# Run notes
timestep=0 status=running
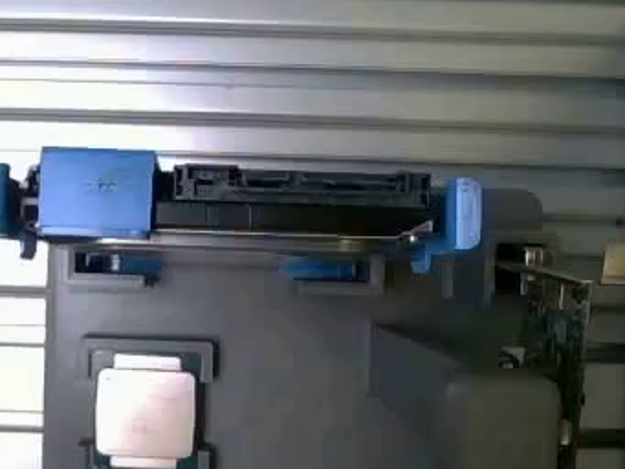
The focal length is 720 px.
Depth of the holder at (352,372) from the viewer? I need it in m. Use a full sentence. From the lens, the holder at (352,372) is about 0.321 meters away.
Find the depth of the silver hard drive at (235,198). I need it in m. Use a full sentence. The scene depth at the silver hard drive at (235,198) is 0.170 meters.
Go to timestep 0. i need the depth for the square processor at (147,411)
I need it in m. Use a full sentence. The square processor at (147,411) is at a depth of 0.295 meters.
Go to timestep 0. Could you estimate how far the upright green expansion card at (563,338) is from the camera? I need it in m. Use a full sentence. The estimated depth of the upright green expansion card at (563,338) from the camera is 0.261 meters.
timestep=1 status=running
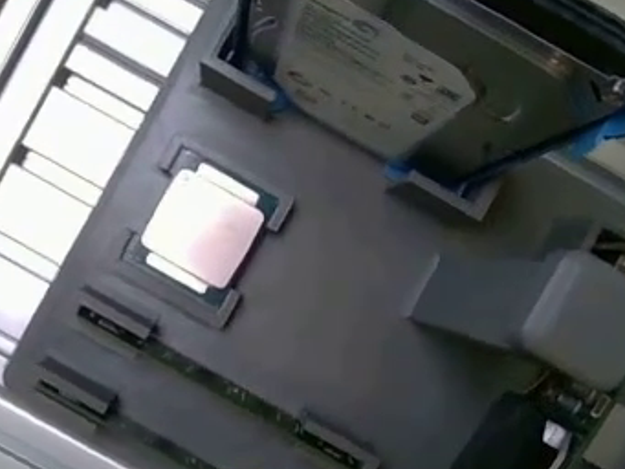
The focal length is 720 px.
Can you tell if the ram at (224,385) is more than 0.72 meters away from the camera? no
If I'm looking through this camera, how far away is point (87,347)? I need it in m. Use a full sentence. In this image, the depth of point (87,347) is roughly 0.307 meters.
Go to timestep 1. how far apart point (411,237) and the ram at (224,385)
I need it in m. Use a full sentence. The direct distance between point (411,237) and the ram at (224,385) works out to 0.105 meters.
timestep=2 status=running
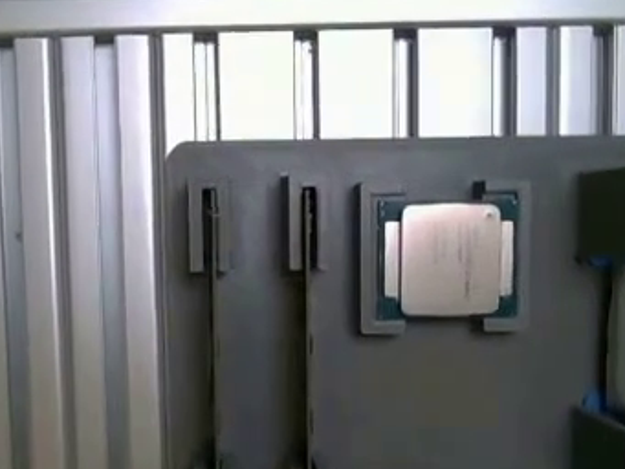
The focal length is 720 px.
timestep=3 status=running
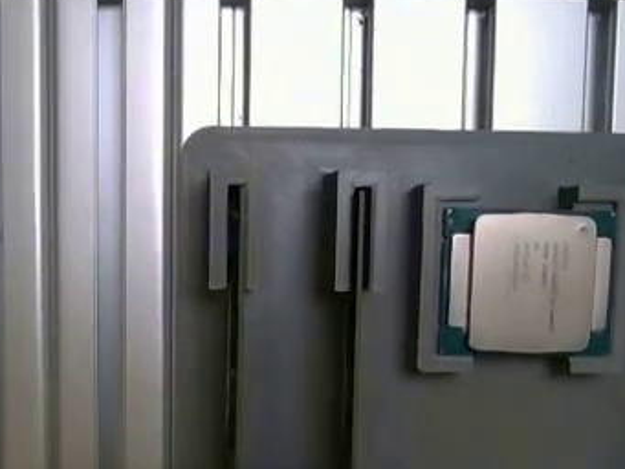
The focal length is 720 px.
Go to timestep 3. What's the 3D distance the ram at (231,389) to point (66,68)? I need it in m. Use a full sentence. The distance of the ram at (231,389) from point (66,68) is about 0.117 meters.
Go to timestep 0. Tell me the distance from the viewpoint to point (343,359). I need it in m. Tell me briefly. The camera is separated from point (343,359) by 0.321 meters.
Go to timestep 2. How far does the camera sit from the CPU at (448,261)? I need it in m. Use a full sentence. The distance from the camera to the CPU at (448,261) is 0.281 meters.
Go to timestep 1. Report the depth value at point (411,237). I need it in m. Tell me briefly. From the lens, point (411,237) is about 0.327 meters away.
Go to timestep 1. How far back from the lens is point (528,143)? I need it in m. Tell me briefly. Point (528,143) appears at a camera distance of 0.234 meters.
